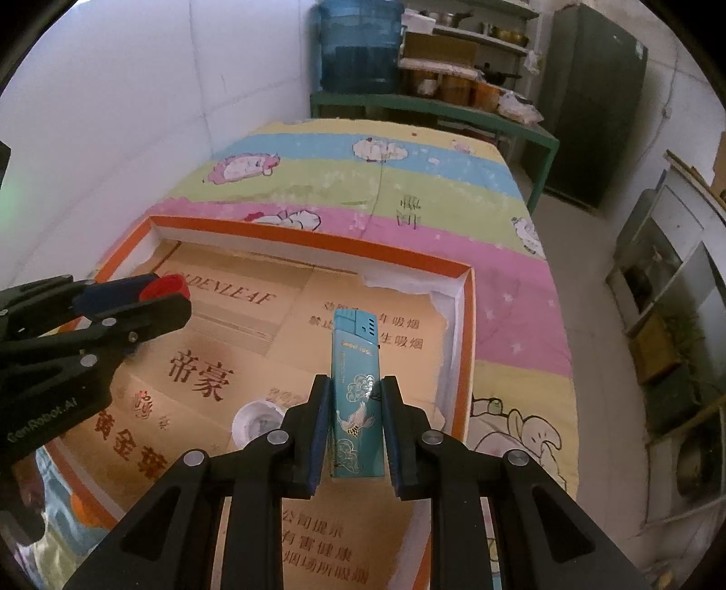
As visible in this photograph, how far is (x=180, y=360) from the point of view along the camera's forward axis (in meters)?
0.15

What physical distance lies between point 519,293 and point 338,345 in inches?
6.51

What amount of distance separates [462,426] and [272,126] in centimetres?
61.7

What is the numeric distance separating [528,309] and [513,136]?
6.187 feet

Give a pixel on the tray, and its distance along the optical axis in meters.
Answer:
(308, 238), 0.192 meters

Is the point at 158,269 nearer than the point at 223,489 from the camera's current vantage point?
No

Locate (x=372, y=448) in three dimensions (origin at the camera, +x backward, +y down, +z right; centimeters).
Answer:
(-10.5, 5.7, 0.6)

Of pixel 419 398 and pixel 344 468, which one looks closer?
pixel 344 468

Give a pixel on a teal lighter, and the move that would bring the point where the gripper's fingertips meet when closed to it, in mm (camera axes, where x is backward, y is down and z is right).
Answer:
(355, 394), offset (14, -1, -2)

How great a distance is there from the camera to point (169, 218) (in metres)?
0.21

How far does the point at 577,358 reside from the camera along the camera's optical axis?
0.74 m

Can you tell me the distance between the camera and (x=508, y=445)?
5.21 inches

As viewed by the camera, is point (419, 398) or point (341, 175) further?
point (341, 175)

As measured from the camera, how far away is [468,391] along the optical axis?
0.396ft

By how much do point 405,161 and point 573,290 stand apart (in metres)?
1.04

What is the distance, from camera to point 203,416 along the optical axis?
5.30 inches

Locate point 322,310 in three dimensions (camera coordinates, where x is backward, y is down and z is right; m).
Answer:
(-0.184, 0.000, -0.023)

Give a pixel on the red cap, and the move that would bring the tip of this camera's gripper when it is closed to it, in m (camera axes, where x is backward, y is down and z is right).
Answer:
[164,286], offset (-0.001, -0.050, -0.111)

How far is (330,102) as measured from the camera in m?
0.70

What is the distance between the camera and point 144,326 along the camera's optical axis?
0.321ft
